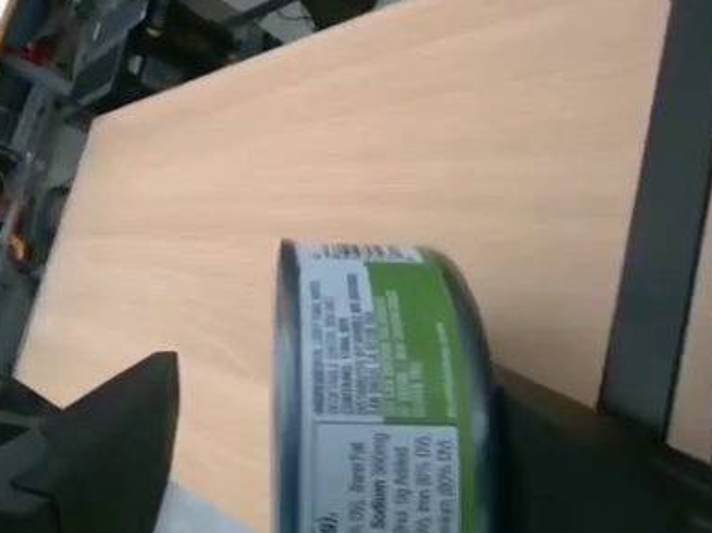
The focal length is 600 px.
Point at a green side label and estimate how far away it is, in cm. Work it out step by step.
Location: (389, 423)
Edge pixels: (303, 424), (469, 425)
Apparent size = sqrt((469 - 303)^2 + (425 - 424)^2) = 166 px
Actual size ≈ 2.4 cm
Distance = focal length * actual size / apparent size = 600 * 2.4 / 166 = 8.7 cm
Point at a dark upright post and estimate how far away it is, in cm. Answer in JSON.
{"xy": [683, 162], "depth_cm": 11.3}
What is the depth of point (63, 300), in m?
0.386
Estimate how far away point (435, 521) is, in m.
0.082
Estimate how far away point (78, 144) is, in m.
3.568
